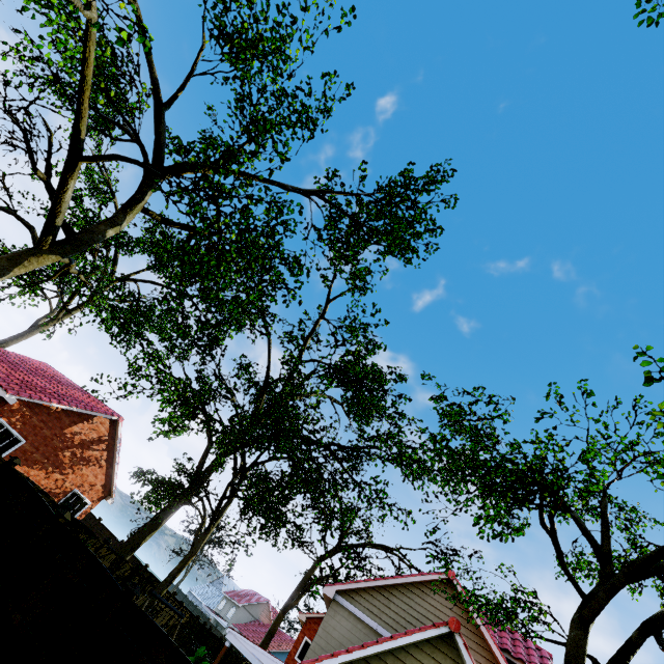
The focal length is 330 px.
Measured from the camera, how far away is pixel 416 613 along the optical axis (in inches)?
538

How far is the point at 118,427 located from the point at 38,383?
16.9 feet

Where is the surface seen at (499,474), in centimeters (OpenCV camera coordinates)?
(433, 369, 858)

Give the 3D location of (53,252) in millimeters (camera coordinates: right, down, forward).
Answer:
(-5356, -1526, 6383)

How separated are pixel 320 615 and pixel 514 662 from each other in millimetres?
18331

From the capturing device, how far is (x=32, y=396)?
17.2 m

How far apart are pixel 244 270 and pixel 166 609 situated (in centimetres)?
2022

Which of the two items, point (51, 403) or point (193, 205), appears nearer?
point (193, 205)

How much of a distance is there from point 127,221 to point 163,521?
20.3m

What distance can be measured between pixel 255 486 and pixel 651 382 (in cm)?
1372

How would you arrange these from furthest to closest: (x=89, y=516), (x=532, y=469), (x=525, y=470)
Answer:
(x=89, y=516) > (x=525, y=470) > (x=532, y=469)

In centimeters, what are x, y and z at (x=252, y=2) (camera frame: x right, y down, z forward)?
(-156, -648, 653)

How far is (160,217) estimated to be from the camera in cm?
805

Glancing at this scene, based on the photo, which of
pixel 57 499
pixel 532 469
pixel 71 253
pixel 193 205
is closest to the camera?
pixel 193 205

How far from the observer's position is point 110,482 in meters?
22.8

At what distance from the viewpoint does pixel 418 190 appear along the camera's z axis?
10.2m

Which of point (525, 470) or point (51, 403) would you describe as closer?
point (525, 470)

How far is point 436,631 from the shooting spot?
927cm

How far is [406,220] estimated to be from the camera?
33.8 ft

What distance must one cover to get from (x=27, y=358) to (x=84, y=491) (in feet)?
36.2

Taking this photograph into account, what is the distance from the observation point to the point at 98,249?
30922 millimetres

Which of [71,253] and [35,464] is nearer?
[71,253]

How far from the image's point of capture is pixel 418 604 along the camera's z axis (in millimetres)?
13898
